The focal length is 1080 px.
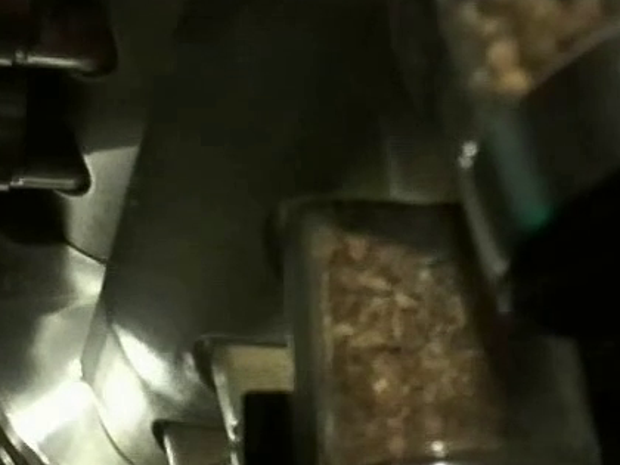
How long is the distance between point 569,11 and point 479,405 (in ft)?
0.165

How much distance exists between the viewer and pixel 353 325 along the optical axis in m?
0.144

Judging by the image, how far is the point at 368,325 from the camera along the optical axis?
14.3cm

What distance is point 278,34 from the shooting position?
0.460 ft

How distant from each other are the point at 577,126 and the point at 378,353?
0.157 feet

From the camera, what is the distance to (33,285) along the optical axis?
0.316 meters

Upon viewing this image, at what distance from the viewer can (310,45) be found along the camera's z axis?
0.453 ft

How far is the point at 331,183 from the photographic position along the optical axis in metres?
0.155

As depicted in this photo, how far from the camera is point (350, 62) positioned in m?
0.137

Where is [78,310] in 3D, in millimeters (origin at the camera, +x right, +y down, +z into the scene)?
(-68, 23, 315)

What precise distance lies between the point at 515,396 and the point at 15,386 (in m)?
0.199

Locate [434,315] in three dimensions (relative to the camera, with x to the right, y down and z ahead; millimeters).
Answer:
(16, 11, 142)

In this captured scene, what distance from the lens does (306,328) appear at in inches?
5.92

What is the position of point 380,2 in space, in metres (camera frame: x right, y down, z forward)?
(0.008, -0.026, 0.128)

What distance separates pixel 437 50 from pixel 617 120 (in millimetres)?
25

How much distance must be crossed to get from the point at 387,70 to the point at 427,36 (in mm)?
14

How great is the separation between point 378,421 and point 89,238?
19.5 cm

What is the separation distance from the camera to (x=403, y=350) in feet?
0.461
